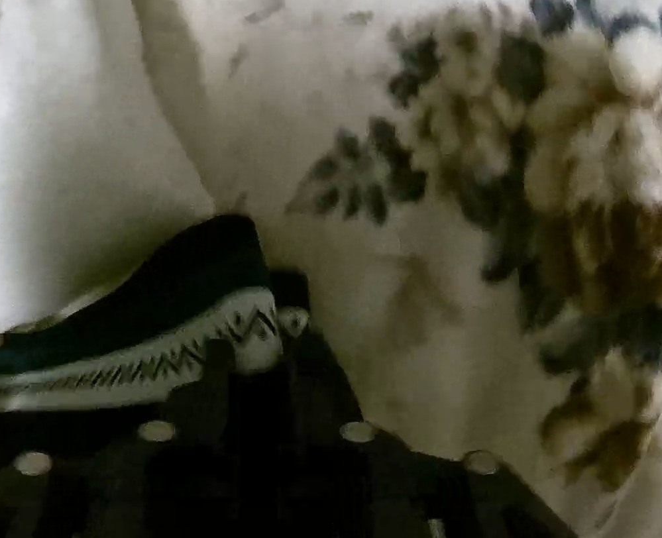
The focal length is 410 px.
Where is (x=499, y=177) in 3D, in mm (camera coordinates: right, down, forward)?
(68, -34, 150)

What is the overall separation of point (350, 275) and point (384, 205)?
1.27 inches

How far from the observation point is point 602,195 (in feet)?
0.442

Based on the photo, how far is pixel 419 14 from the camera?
5.97 inches

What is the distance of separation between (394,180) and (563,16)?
0.362ft

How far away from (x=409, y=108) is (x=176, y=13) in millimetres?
150

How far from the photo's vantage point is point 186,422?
81 mm

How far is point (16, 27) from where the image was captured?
144 mm

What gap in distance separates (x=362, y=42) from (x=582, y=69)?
10.0cm

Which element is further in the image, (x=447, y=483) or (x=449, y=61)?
(x=449, y=61)

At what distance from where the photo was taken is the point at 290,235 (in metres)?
0.179

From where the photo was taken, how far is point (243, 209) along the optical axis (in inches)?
7.33

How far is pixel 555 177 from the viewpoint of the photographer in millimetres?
141

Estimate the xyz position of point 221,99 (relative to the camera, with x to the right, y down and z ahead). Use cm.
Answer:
(-5.3, -8.5, 18.6)

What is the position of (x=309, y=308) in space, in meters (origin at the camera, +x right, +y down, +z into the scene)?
(-0.009, 0.017, 0.175)

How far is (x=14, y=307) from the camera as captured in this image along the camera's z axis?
0.689 feet

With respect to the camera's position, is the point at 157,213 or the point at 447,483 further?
the point at 157,213

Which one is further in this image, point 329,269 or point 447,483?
point 329,269

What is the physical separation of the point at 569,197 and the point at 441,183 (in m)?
0.054

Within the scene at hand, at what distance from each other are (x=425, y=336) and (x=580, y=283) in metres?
0.068

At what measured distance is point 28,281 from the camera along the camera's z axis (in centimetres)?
19.4
